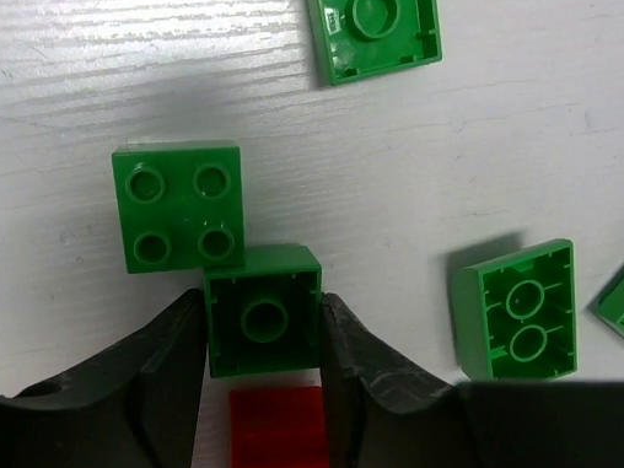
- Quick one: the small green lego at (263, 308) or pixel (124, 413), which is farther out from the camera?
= small green lego at (263, 308)
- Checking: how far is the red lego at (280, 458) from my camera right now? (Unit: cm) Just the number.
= 14.6
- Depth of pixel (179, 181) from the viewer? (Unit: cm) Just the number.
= 11.8
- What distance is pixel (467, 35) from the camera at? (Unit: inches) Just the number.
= 5.8
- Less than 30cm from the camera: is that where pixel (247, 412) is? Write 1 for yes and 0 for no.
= 1
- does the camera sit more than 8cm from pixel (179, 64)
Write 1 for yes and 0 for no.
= 1
